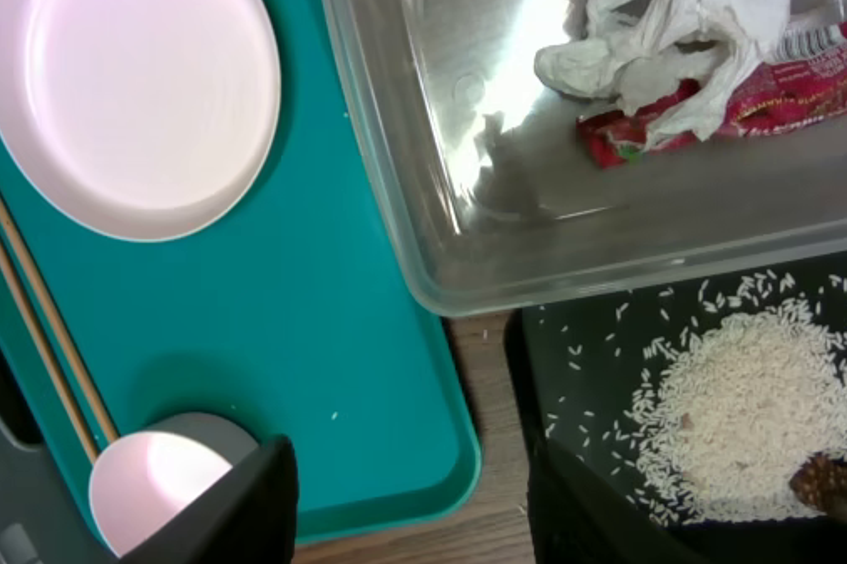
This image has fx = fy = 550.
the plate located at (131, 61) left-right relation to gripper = left
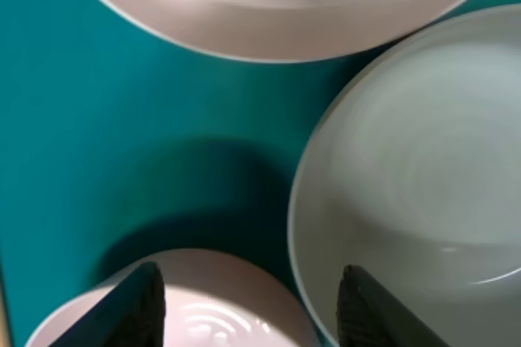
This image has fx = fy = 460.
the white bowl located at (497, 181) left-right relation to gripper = right
